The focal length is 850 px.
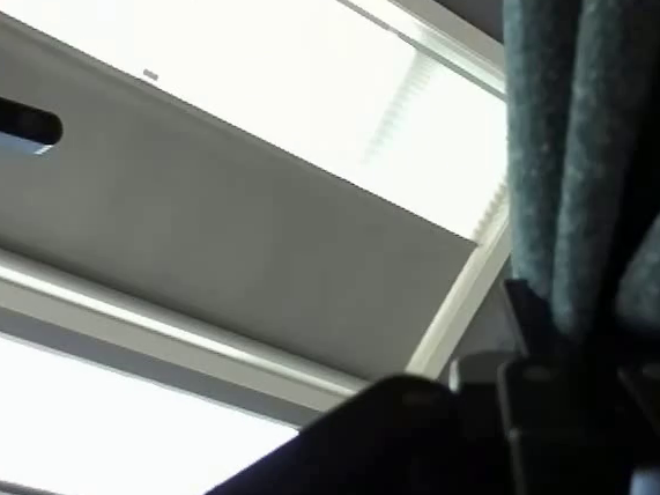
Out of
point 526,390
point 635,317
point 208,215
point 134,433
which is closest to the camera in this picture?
point 526,390

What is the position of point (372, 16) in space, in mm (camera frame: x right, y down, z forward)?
(120, -638, 2336)

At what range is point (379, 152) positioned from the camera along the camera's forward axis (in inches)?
99.14

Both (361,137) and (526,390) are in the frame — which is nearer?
(526,390)

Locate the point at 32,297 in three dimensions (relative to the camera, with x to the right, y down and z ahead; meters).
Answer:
(-0.812, 0.138, 2.410)

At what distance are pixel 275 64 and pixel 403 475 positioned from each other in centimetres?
230.4

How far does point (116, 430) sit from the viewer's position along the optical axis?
2.707 m

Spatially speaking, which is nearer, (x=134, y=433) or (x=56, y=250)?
(x=56, y=250)

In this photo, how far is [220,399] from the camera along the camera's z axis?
270.8 cm

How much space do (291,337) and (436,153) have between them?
732mm

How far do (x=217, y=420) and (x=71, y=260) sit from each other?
72.2 cm

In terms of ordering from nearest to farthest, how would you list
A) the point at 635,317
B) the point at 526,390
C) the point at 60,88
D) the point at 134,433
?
the point at 526,390 < the point at 635,317 < the point at 60,88 < the point at 134,433

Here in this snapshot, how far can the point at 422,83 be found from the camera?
8.068 feet

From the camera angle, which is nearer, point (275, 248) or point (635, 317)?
point (635, 317)

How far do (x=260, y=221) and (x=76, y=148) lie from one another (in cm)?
54.1

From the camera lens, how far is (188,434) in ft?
9.103

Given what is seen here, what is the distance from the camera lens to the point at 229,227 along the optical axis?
2.495 metres

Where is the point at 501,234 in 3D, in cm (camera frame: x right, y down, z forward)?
(53.4, -4.2, 260.7)

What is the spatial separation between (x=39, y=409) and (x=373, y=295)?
3.465 feet

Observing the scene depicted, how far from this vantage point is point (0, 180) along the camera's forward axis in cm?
229.3

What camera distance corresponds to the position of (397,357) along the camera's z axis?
280.0cm

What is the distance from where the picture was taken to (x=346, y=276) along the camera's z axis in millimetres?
2641

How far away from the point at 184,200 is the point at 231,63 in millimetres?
410
